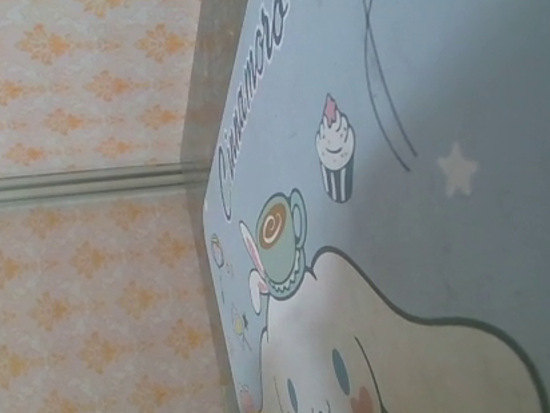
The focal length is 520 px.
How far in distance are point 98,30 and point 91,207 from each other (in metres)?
0.33

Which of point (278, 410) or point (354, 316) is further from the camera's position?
point (278, 410)

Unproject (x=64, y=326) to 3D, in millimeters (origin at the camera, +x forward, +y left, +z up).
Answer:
(720, 301, -172)

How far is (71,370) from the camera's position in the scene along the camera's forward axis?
69.6cm

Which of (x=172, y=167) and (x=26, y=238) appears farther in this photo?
(x=172, y=167)

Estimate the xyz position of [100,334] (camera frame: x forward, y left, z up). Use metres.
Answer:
(0.728, 0.251, -0.185)

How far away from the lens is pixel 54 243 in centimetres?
76.8

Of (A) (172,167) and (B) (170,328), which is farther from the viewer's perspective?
(A) (172,167)

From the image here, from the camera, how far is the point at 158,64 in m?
0.62

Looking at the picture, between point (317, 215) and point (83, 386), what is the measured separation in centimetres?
69.3

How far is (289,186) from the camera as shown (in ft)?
0.38

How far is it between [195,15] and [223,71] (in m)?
0.13

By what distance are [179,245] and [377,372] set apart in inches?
29.33

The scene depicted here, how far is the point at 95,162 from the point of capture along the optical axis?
0.79 meters

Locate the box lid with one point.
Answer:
[443,127]

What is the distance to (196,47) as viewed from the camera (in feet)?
1.90

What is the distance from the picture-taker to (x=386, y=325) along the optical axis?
0.08m

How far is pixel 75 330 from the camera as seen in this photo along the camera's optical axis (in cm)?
72.1
